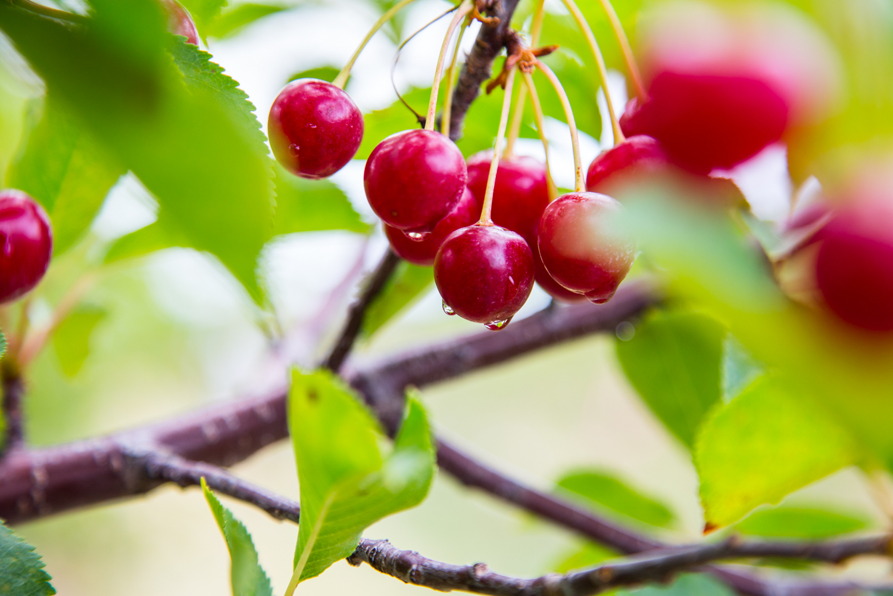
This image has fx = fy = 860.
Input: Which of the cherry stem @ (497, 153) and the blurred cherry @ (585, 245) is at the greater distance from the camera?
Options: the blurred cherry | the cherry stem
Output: the cherry stem
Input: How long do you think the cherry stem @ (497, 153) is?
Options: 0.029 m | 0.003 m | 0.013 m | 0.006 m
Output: 0.029 m
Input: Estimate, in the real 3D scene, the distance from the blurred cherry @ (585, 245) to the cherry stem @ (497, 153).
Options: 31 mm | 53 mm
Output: 31 mm
